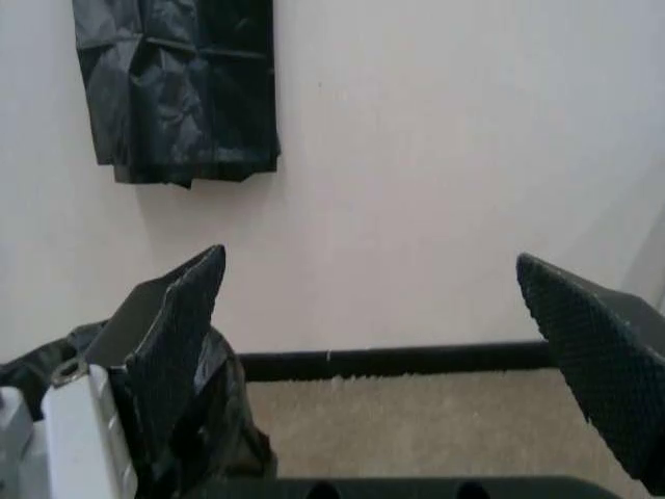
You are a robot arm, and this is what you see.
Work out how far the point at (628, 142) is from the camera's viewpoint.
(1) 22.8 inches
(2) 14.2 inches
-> 1
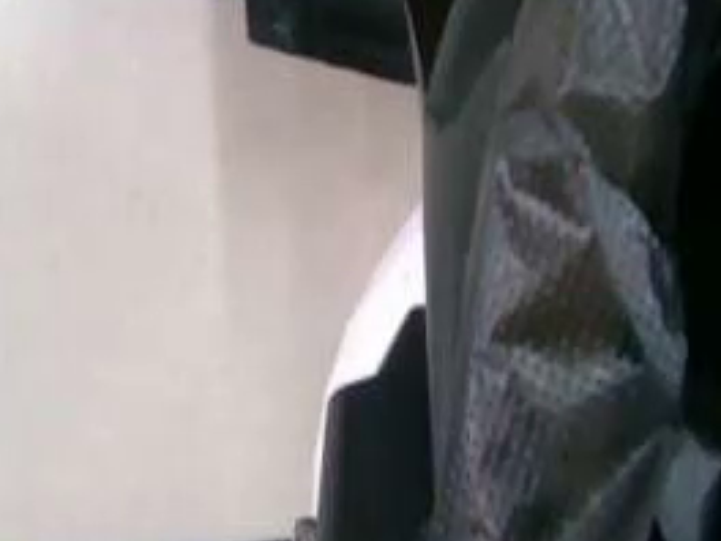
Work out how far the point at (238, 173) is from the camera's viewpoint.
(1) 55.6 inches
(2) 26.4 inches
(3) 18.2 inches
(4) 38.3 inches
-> 3
